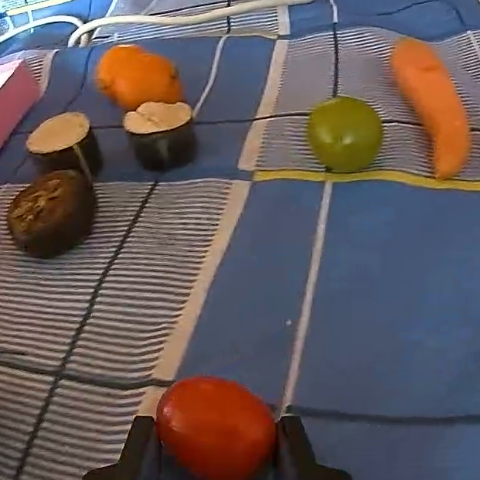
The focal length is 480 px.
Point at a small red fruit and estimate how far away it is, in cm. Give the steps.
Location: (219, 430)
Edge pixels: (167, 389), (262, 465)
Size in pixels = sqrt((262 - 167)^2 + (465 - 389)^2) = 122 px
Physical size: about 3.0 cm
Distance = focal length * physical size / size in pixels = 480 * 3.0 / 122 = 11.8 cm
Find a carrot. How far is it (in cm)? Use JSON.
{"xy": [425, 82], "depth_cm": 19.8}
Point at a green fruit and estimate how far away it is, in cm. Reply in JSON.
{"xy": [343, 127], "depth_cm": 18.1}
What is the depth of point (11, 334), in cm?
17.2
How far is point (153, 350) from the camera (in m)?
0.15
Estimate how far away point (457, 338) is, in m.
0.14
